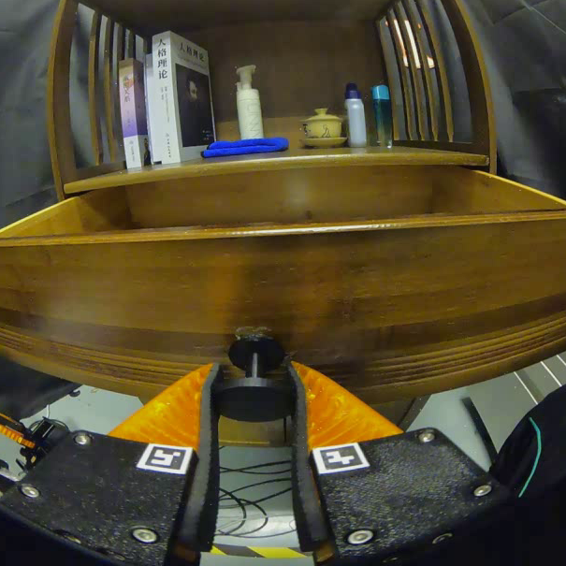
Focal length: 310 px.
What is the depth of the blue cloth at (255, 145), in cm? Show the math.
Actual size ≈ 14.6 cm
Edges: (203, 150), (288, 143)
Apparent size = sqrt((288 - 203)^2 + (150 - 143)^2) = 85 px
Depth = focal length * actual size / apparent size = 310 * 14.6 / 85 = 53.2 cm
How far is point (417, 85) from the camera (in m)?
0.410
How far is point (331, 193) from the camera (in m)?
0.407
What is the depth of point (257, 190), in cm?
41.6
